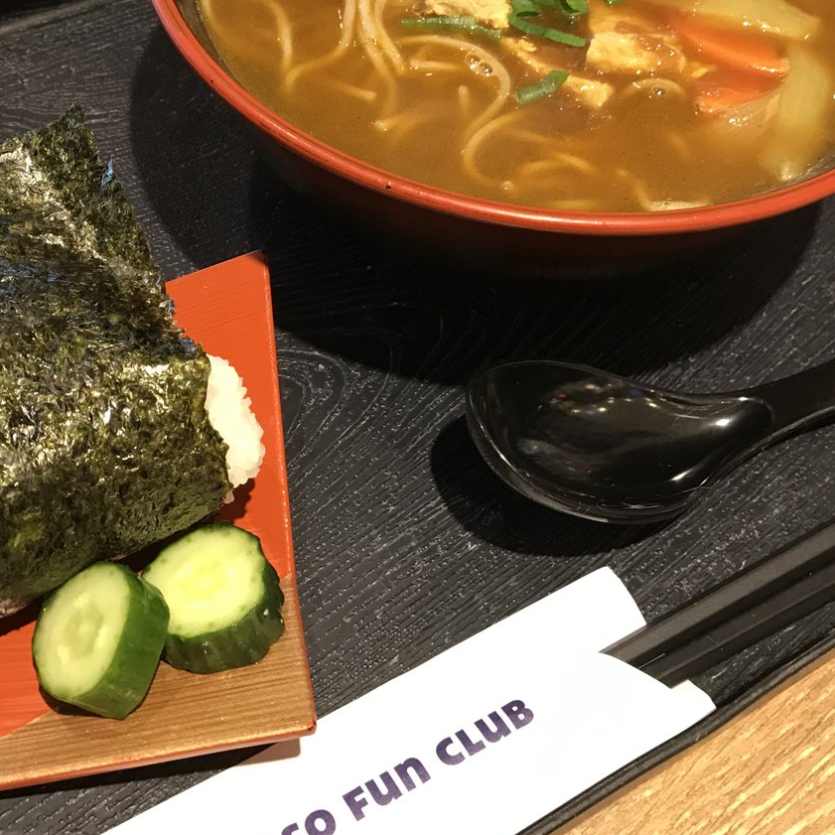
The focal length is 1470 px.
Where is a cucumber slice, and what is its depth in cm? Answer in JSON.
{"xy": [100, 639], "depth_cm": 28.9}
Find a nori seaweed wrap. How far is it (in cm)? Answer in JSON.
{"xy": [17, 384], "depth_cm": 30.3}
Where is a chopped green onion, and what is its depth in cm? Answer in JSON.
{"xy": [452, 23], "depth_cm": 37.8}
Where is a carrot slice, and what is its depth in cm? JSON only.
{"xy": [730, 46], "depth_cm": 37.4}
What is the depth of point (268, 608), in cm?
29.6
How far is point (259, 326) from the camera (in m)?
0.345
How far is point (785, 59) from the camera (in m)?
0.370
